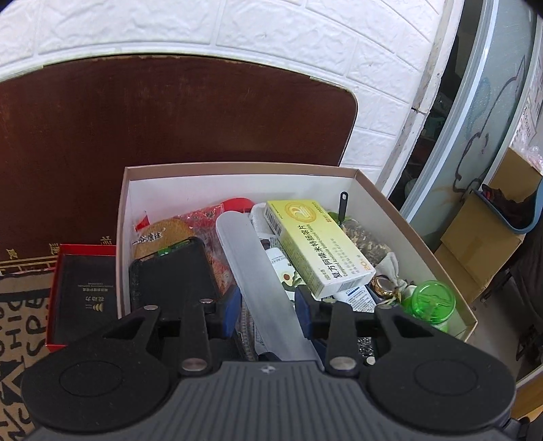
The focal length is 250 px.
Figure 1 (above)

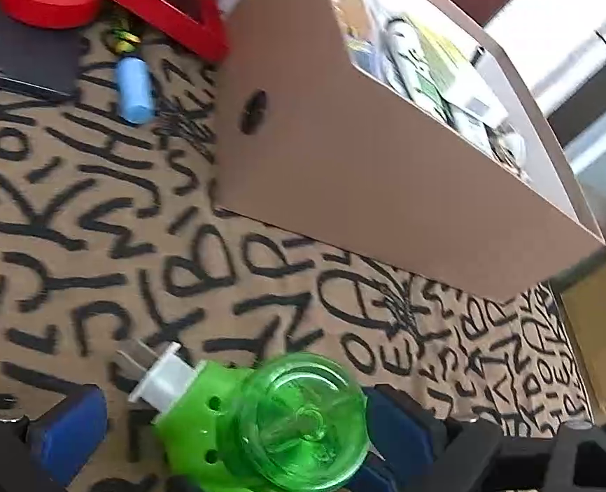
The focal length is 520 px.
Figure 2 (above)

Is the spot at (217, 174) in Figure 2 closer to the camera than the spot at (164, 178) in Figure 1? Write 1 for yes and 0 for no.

0

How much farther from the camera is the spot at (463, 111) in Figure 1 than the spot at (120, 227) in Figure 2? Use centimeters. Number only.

17.9

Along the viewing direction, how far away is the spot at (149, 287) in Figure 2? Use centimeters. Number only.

23.0

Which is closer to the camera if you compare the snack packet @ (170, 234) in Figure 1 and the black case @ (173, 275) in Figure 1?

black case

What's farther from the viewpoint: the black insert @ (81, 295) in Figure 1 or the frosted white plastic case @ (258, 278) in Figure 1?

black insert

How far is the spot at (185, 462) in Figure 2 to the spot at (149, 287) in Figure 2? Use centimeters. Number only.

9.1

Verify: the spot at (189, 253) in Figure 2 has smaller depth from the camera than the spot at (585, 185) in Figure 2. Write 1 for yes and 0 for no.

1

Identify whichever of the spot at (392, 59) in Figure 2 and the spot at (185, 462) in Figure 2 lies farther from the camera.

spot at (392, 59) in Figure 2

